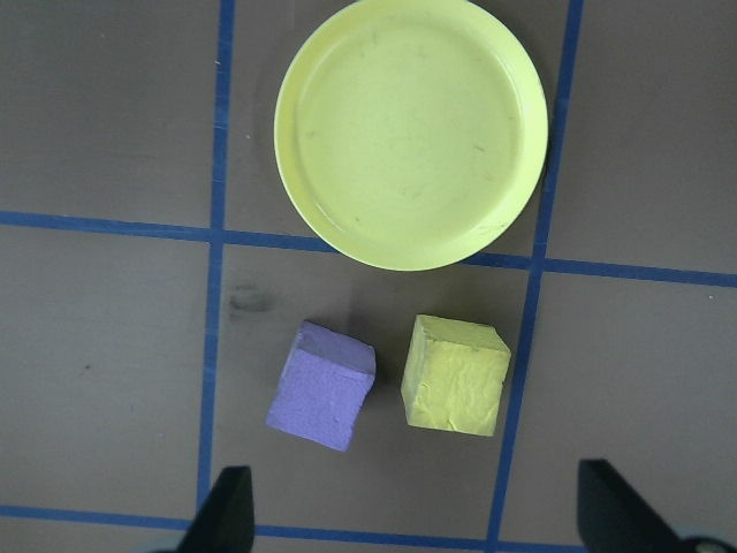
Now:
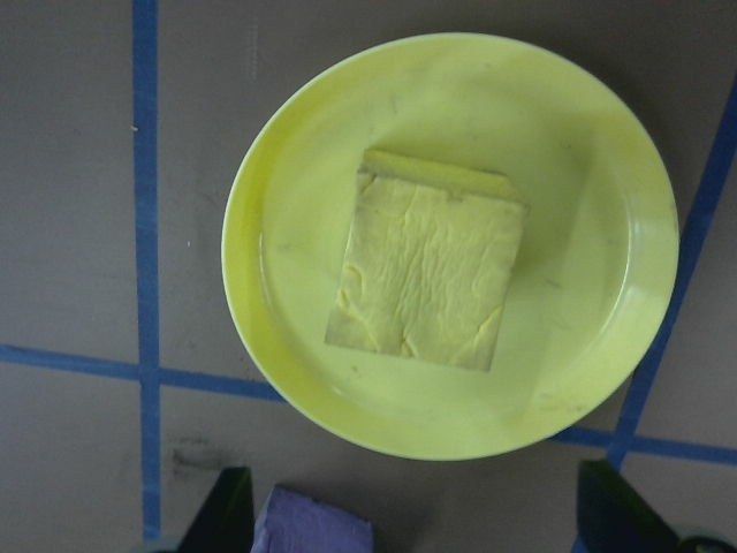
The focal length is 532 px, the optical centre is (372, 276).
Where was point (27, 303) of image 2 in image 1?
[134, 186]
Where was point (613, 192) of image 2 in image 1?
[507, 87]
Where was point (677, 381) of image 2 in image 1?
[567, 216]
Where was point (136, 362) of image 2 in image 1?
[207, 227]
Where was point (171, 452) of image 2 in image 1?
[228, 298]
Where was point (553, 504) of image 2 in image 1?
[499, 318]
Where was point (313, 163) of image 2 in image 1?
[328, 77]
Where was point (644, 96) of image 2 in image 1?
[517, 31]
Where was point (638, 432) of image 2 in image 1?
[547, 255]
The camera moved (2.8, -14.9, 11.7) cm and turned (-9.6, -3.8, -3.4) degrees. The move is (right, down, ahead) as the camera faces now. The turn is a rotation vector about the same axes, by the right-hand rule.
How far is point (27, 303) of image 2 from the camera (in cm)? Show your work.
Match in image 1: (134, 186)
Lens distortion: small
Without the rotation = (134, 186) rotated by (9.6, 3.8, 3.4) degrees = (174, 81)
Parallax in y = 81 - 303 = -222 px
Pixels from centre = 81 - 276 = -195 px
Depth = (focal length * move down - pixels from centre * move ahead) / parallax = (532 * (-14.9) - (-195) * 11.7) / (-222) = (-7926.8 - (-2281.5)) / (-222) = -5645.3 / (-222) = 25.4 cm
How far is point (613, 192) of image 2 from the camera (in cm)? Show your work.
Match in image 1: (507, 87)
Lens distortion: small
Without the rotation = (507, 87) rotated by (9.6, 3.8, 3.4) degrees = (573, -16)
Parallax in y = -16 - 192 = -208 px
Pixels from centre = -16 - 276 = -292 px
Depth = (focal length * move down - pixels from centre * move ahead) / parallax = (532 * (-14.9) - (-292) * 11.7) / (-208) = (-7926.8 - (-3416.4)) / (-208) = -4510.4 / (-208) = 21.7 cm
